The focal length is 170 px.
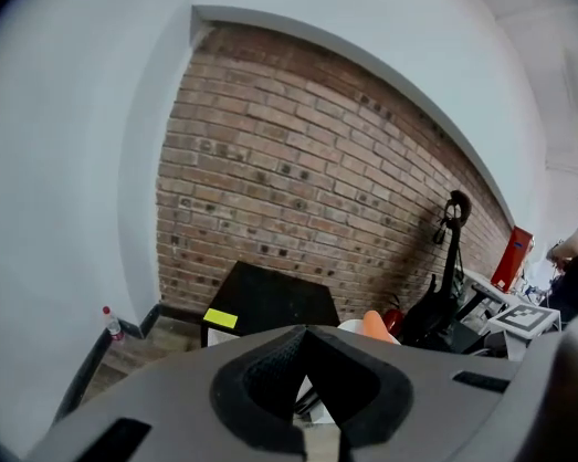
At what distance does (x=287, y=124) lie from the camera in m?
0.59

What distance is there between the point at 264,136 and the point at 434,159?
2.907ft

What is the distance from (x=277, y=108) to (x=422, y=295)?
1.53m

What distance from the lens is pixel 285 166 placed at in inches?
25.20

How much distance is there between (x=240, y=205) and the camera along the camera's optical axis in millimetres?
666

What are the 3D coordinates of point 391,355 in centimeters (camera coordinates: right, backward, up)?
(4.8, -5.8, -5.9)

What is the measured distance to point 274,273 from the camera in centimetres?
68.7

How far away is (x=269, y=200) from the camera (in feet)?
2.21

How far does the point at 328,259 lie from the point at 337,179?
0.38 metres

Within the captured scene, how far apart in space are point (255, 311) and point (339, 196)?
1.840ft

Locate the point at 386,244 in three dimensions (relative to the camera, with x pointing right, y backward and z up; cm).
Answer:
(52.6, -81.3, -7.0)

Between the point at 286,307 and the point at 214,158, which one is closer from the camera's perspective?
the point at 286,307

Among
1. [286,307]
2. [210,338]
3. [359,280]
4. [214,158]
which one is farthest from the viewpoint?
[359,280]

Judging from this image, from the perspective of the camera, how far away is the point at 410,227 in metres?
0.80

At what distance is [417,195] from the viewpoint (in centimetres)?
74.3

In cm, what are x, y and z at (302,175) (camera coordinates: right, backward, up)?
(5.1, -65.8, 22.6)

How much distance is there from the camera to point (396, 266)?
875 mm

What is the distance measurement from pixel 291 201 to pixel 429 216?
2.695ft

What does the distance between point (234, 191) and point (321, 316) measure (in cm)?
56.7

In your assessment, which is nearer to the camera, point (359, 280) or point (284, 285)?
point (284, 285)

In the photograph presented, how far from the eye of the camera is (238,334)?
0.37 m

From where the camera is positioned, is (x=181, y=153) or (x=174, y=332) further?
(x=174, y=332)

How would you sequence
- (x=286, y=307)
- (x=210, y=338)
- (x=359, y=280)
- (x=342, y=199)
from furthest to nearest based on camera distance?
(x=359, y=280) → (x=342, y=199) → (x=286, y=307) → (x=210, y=338)
